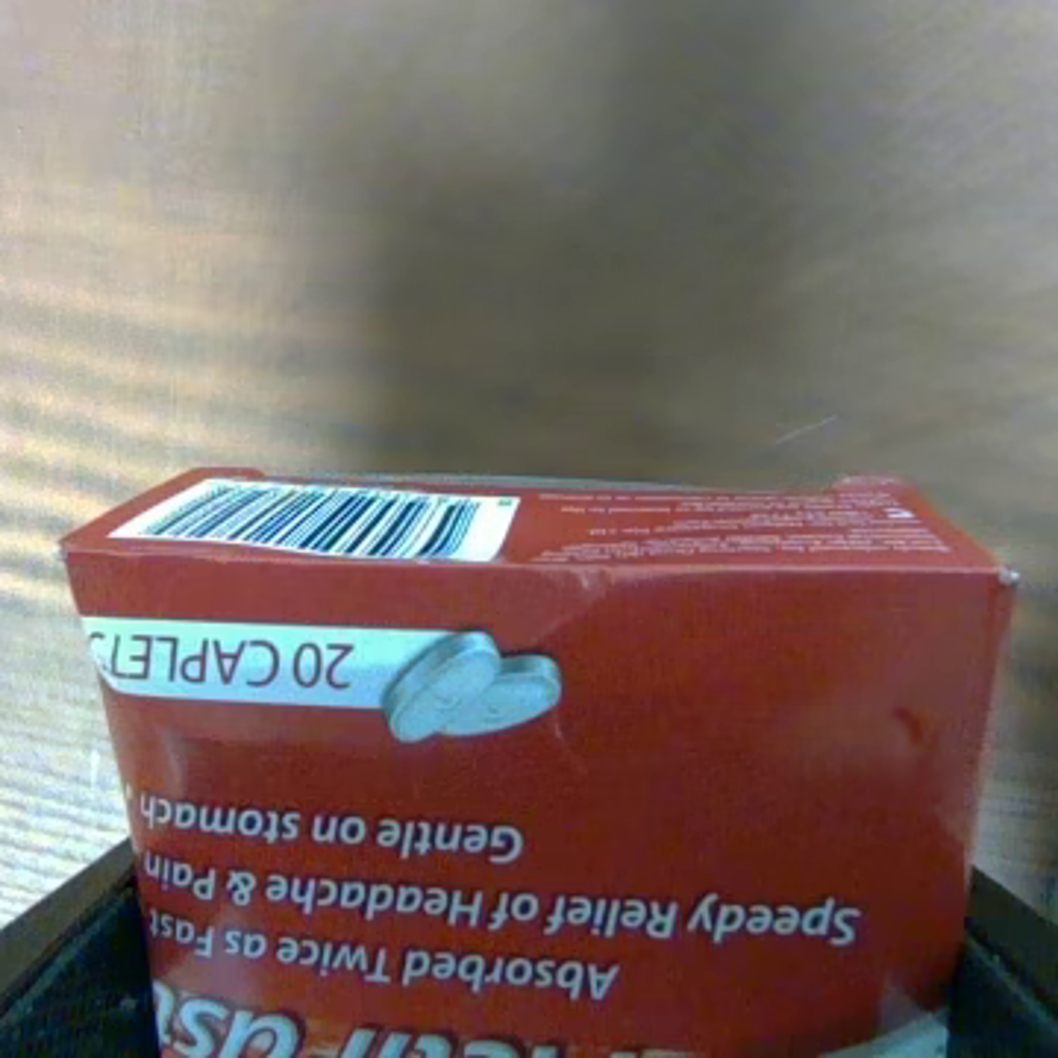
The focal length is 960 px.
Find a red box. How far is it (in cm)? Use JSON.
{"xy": [548, 724], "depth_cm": 6.6}
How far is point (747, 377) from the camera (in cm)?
17.3
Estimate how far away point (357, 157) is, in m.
0.177
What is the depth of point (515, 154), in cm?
17.5
